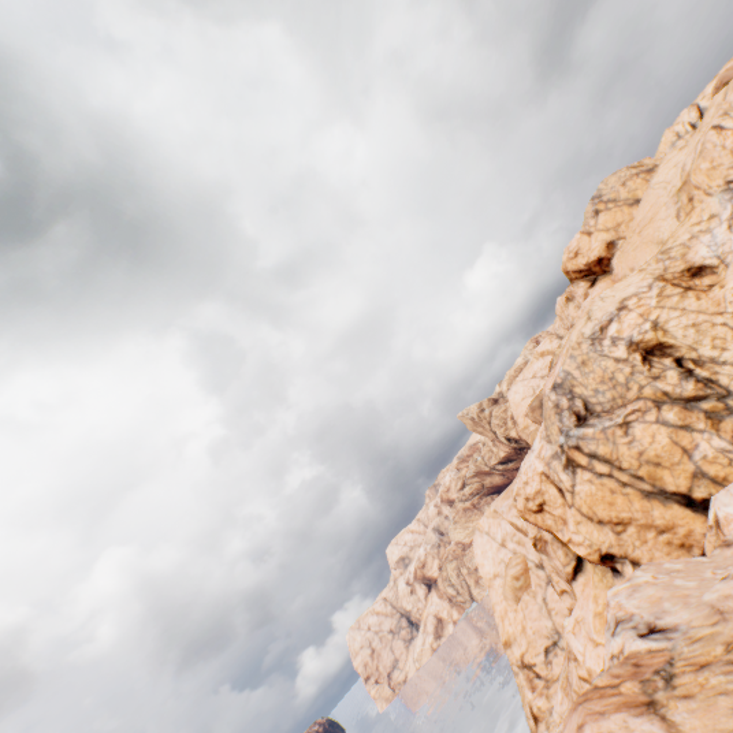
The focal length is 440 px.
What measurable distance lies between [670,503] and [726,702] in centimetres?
1927

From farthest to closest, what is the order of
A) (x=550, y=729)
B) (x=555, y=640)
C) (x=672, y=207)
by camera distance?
(x=555, y=640), (x=550, y=729), (x=672, y=207)

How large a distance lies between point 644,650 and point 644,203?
1463 inches

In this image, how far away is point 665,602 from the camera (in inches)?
571

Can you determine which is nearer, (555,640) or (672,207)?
(672,207)

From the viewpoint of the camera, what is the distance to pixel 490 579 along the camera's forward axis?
184 ft

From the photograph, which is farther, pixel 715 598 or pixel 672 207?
pixel 672 207

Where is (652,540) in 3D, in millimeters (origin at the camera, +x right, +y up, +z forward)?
(18769, -11309, 27131)

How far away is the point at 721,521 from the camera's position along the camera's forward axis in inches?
701

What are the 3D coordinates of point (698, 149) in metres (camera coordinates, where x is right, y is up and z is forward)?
(23.13, 14.98, 28.80)

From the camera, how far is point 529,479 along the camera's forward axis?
114 feet

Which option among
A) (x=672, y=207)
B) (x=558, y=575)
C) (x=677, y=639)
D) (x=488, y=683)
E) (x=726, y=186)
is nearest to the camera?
(x=677, y=639)

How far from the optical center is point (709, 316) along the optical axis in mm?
25362

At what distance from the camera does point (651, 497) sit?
26250 mm

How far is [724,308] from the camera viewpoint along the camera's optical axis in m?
25.0

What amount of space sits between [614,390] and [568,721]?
20858 mm

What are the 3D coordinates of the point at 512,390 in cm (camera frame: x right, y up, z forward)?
(2149, -346, 6180)

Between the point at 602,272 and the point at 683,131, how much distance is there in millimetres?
21909

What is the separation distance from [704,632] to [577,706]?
4.33m

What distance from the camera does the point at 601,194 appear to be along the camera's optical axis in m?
50.6

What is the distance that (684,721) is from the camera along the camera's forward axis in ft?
31.2

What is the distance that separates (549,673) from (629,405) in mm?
38587

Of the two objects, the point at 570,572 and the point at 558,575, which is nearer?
the point at 570,572
